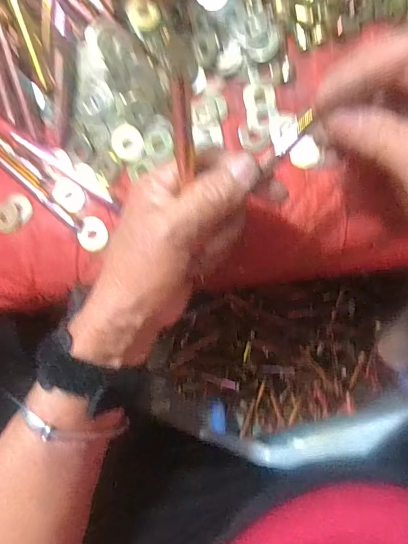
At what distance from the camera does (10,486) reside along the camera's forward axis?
228mm

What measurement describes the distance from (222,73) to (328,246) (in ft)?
0.471

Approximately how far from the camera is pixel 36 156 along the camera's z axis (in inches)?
11.66

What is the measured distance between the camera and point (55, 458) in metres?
0.231

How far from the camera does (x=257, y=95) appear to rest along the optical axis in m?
0.280

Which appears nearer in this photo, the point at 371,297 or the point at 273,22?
the point at 273,22

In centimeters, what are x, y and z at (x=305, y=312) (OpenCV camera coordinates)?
(15.8, 6.3, 61.8)

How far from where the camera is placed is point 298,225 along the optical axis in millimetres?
278

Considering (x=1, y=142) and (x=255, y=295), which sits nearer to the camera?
(x=1, y=142)

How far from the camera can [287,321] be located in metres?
0.625

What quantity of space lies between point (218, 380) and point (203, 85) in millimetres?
517

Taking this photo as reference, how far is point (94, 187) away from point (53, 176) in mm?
34

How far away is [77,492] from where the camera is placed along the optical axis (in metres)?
0.248

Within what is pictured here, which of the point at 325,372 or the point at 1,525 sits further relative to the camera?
the point at 325,372

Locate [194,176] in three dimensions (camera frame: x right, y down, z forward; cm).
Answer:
(-0.5, -5.1, 21.4)

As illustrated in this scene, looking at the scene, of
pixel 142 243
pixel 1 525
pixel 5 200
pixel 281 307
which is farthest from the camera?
pixel 281 307

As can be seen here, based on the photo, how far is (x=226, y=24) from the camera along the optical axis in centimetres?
27.5

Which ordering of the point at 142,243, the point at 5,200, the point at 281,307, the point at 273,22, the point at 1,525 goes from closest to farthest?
the point at 142,243 < the point at 1,525 < the point at 273,22 < the point at 5,200 < the point at 281,307

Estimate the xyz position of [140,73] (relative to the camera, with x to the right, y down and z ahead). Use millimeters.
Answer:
(-44, -139, 277)

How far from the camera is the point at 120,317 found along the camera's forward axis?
217mm

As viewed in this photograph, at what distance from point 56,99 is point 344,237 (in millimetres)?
227

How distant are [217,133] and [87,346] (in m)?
0.169
